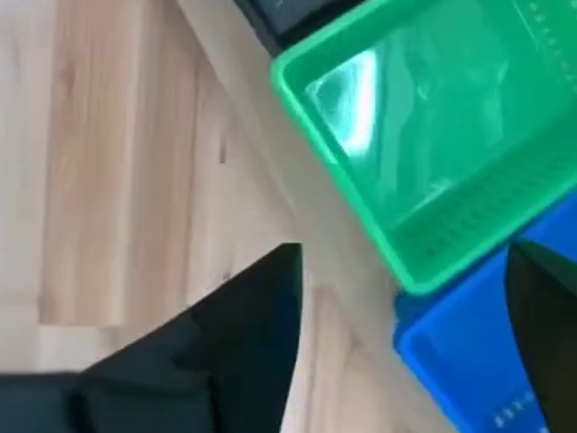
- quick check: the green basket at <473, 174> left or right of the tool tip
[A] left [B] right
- B
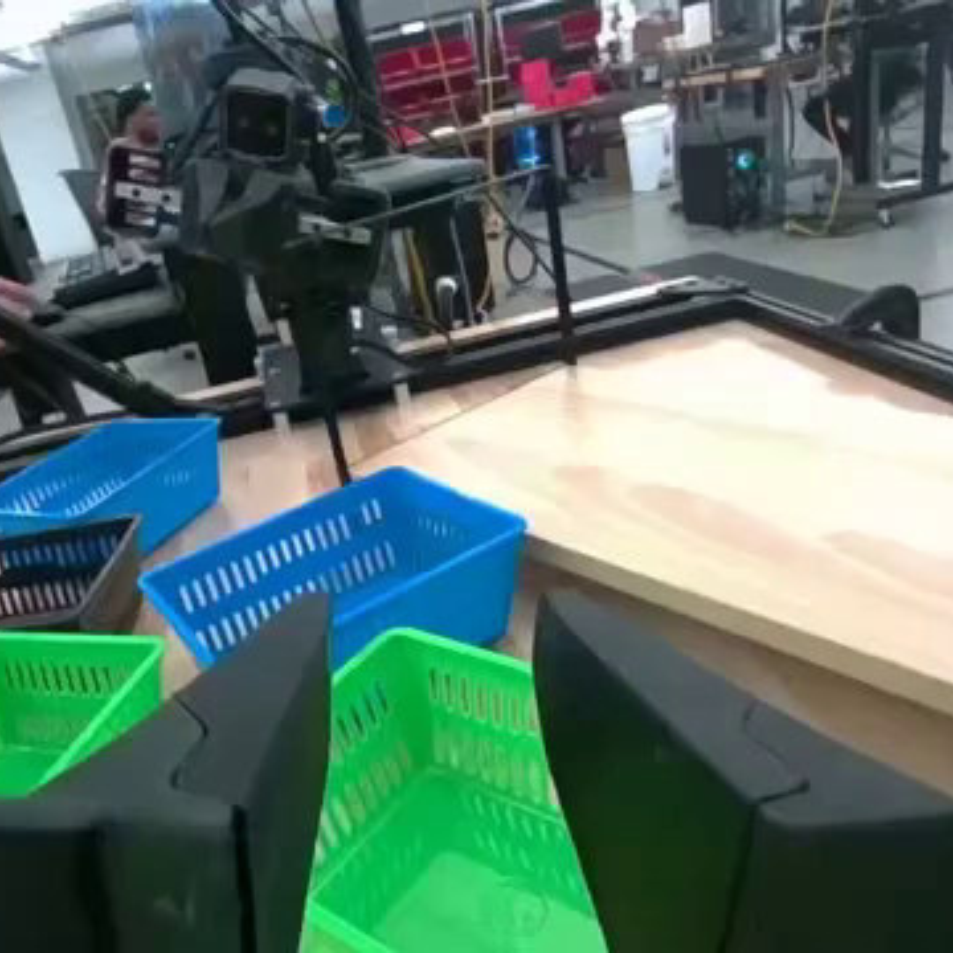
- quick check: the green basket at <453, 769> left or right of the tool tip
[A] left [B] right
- B
